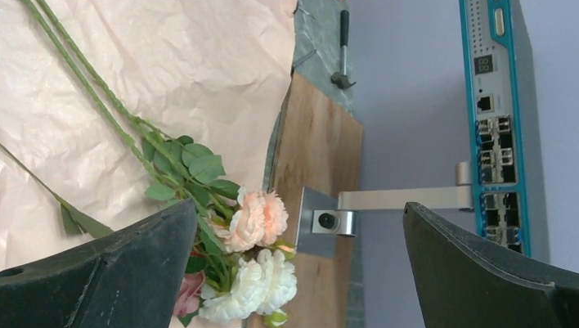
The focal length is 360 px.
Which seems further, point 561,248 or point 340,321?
point 340,321

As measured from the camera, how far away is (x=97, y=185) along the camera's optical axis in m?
0.33

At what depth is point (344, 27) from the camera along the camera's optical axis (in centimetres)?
70.1

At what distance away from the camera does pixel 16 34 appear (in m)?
0.30

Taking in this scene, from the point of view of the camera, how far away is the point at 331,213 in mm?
527

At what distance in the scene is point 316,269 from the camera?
55.5 cm

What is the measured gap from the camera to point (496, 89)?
303mm

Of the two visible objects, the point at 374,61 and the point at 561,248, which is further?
the point at 374,61

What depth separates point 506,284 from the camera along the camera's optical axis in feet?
0.22

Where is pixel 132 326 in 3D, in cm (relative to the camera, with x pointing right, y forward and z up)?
(-4.3, 10.0, -4.5)

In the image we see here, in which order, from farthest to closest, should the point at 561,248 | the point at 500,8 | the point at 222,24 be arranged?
the point at 561,248 > the point at 222,24 > the point at 500,8

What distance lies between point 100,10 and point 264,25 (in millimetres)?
212

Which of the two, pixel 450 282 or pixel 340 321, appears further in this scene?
pixel 340 321

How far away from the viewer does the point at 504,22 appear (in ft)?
0.97

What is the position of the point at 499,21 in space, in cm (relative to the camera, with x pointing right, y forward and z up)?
(18.6, 30.1, 12.6)

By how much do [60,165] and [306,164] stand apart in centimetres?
33.2

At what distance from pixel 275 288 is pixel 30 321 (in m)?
0.37

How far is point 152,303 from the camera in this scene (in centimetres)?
11.2

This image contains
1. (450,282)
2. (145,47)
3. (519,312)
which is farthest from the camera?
(145,47)

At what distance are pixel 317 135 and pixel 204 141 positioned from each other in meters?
0.22

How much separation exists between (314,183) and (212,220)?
0.711 feet

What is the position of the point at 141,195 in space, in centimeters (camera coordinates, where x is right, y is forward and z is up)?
(-14.8, 36.6, -3.1)

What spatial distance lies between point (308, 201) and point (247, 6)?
29.4 cm
